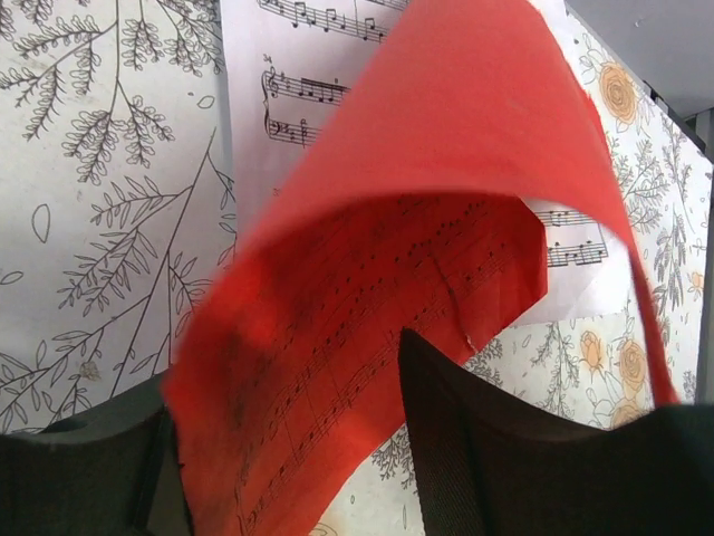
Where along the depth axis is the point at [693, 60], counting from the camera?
40.3 cm
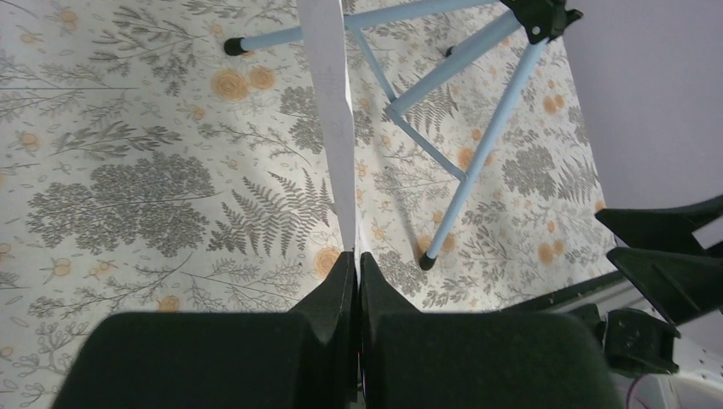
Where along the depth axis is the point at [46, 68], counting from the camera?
33.9 cm
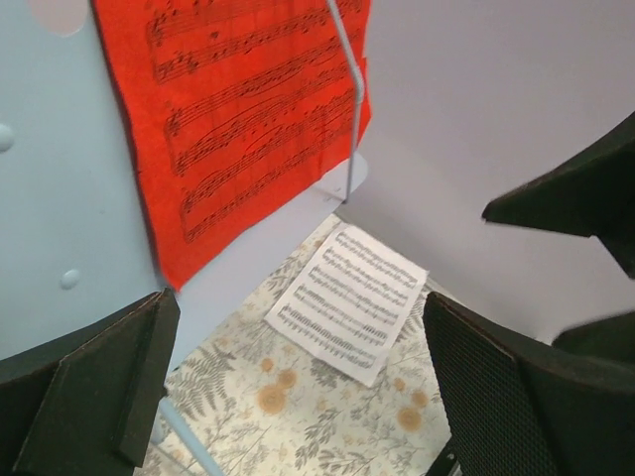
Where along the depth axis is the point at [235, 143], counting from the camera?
22.2 cm
